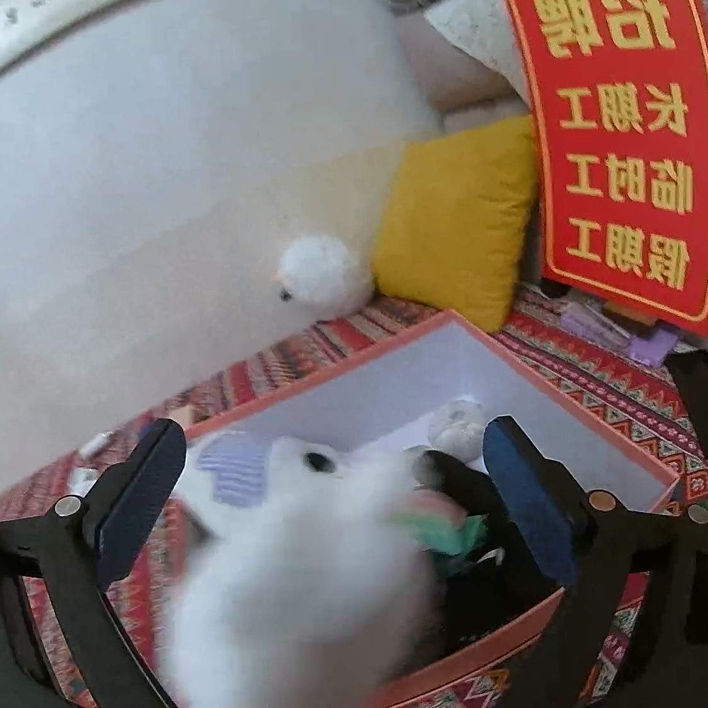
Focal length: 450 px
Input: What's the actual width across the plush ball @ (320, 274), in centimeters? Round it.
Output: Width-wise, the plush ball @ (320, 274) comes in at 18cm.
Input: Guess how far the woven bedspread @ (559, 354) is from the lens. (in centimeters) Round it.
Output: From the lens, the woven bedspread @ (559, 354) is about 55cm away.
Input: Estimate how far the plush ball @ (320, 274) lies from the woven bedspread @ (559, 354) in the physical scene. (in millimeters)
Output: The distance separating the woven bedspread @ (559, 354) and the plush ball @ (320, 274) is roughly 442mm.
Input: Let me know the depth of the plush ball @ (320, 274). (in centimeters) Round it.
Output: The distance between the lens and the plush ball @ (320, 274) is 80cm.
